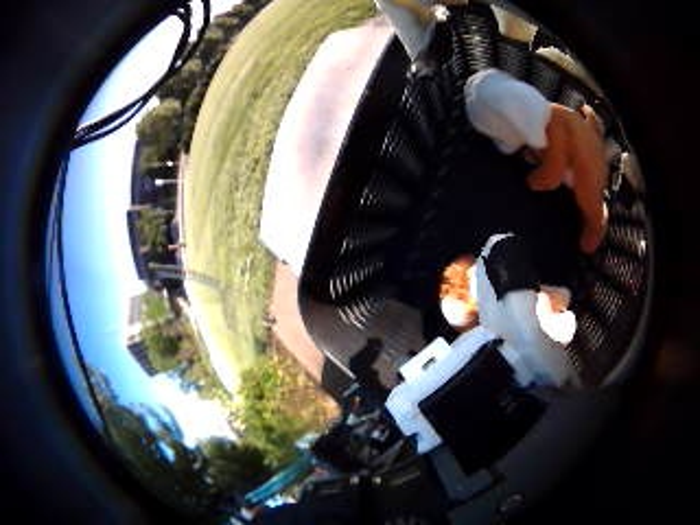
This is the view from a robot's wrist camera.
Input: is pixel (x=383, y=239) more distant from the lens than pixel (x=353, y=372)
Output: Yep
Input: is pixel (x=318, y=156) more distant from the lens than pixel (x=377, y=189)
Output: Yep
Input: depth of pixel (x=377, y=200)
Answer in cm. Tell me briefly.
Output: Somewhere near 12.9 cm.
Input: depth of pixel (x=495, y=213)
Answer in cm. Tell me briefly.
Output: 13.8 cm.
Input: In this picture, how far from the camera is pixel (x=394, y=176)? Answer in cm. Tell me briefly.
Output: About 12.8 cm.
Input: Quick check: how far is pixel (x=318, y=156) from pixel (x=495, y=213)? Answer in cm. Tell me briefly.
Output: Around 27.5 cm.
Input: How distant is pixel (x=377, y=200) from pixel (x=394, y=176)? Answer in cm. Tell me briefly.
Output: Estimated: 2.7 cm.
